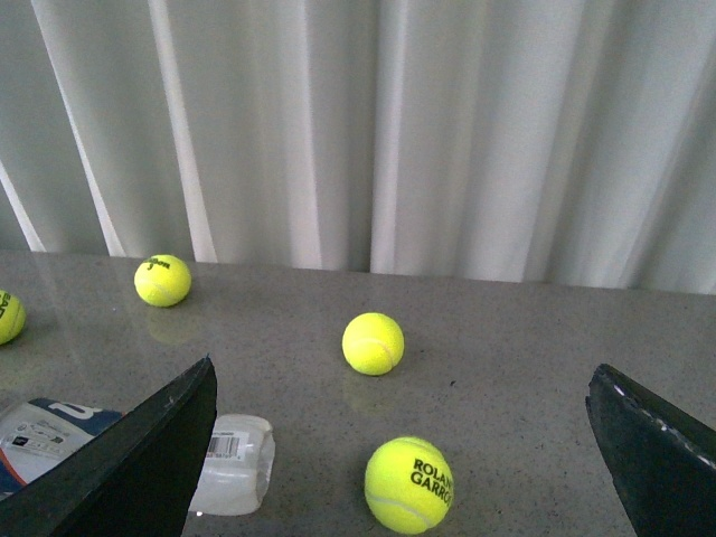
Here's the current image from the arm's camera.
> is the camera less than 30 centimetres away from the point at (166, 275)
nope
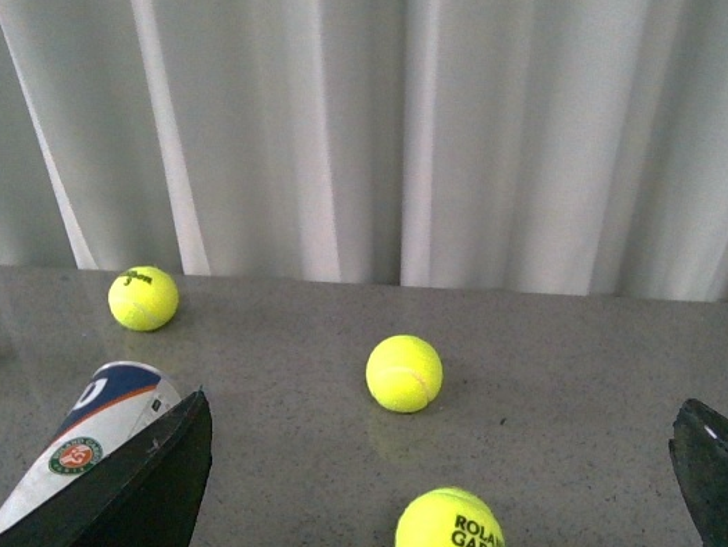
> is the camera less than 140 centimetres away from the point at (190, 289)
yep
